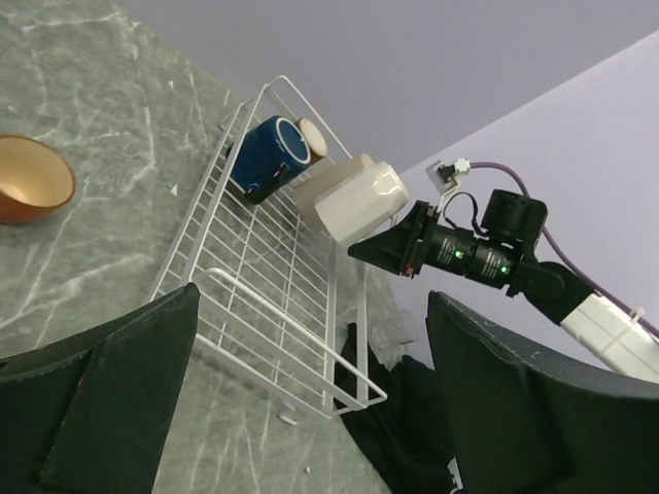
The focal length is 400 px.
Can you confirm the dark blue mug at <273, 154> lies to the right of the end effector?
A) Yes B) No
B
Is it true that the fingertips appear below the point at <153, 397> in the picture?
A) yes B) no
B
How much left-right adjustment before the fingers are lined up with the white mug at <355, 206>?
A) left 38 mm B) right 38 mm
B
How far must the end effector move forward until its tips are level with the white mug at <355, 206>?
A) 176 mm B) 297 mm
B
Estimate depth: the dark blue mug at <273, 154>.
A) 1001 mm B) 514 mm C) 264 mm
B
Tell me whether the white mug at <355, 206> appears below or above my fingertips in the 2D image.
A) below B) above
B
